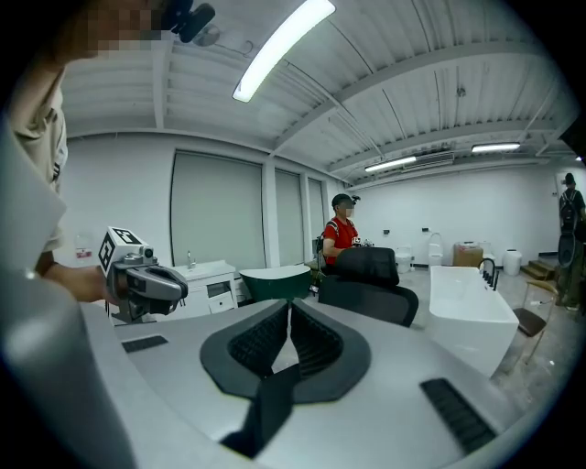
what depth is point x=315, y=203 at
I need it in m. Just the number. 3.58
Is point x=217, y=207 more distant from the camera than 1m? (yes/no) yes
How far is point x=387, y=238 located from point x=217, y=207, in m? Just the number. 4.39
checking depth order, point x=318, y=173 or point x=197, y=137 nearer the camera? point x=197, y=137
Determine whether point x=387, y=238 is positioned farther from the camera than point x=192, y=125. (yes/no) yes
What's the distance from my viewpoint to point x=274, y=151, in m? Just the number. 2.37
